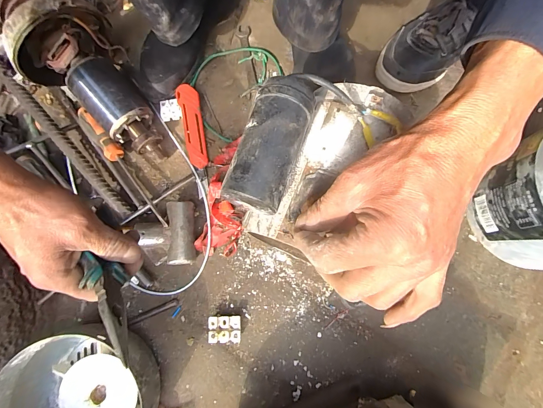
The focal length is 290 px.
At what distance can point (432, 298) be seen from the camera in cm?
21.1

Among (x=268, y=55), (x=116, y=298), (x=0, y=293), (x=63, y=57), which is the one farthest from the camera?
(x=268, y=55)

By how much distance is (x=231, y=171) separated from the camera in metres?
0.246

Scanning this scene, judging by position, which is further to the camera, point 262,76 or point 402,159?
point 262,76

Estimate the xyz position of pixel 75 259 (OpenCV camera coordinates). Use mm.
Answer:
(-162, 45, 236)

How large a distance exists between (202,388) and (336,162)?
13.97 inches

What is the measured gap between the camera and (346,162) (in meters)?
0.281

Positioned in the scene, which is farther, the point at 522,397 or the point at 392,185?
the point at 522,397

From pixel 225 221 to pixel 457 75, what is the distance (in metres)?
0.464

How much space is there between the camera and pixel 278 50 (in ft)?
1.711

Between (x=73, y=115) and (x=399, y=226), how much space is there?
0.552 m

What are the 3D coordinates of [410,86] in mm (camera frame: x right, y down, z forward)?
(221, -187, 463)

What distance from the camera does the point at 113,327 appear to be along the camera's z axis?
0.228 m

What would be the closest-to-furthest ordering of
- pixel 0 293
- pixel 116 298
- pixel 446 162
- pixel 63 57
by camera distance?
pixel 446 162
pixel 116 298
pixel 0 293
pixel 63 57

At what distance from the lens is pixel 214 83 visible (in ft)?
1.646

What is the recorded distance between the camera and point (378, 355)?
1.334 feet

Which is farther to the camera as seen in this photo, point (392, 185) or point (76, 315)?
point (76, 315)

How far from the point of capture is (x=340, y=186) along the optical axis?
197 millimetres

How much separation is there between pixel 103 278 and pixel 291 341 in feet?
0.889

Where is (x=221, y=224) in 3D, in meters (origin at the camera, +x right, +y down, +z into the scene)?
(-0.077, 0.031, 0.444)

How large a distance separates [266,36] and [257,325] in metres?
0.491

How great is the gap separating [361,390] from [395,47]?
517 mm

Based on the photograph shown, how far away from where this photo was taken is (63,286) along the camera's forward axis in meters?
0.231
